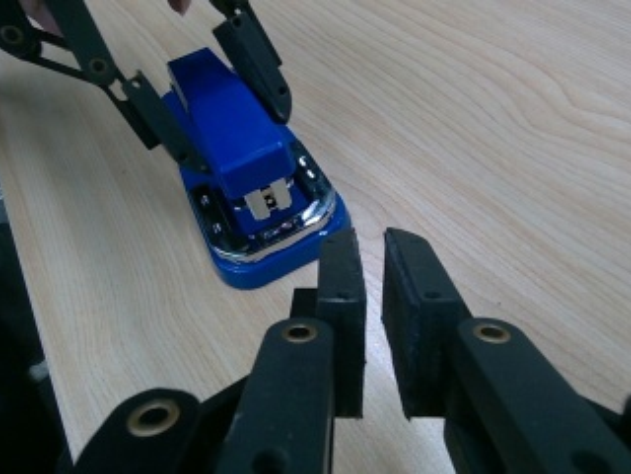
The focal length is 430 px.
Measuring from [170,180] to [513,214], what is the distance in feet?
0.52

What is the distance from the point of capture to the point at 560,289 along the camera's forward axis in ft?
0.48

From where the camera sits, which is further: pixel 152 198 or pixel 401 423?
pixel 152 198

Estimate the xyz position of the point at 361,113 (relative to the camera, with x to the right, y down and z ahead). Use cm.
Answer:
(2.4, -6.3, 21.8)

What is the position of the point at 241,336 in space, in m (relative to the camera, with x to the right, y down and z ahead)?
(-0.027, 0.036, 0.157)

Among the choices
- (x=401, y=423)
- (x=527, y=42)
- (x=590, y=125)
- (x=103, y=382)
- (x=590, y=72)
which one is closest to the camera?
(x=401, y=423)

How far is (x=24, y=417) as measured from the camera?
0.665 feet

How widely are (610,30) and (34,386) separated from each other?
1.180 feet

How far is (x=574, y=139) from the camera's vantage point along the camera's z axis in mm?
185

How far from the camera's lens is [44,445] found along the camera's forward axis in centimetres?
19.9

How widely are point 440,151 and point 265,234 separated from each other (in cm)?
9.1

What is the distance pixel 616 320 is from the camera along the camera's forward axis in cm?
13.7

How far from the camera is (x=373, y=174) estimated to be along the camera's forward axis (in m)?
0.19

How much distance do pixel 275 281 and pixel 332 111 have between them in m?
0.10

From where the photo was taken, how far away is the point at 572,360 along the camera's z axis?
5.21 inches

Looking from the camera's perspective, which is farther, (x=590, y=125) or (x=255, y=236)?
(x=590, y=125)

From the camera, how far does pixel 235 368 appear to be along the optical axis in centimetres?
15.1

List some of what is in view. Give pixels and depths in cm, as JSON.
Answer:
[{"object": "stapler", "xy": [247, 172], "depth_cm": 13.4}]
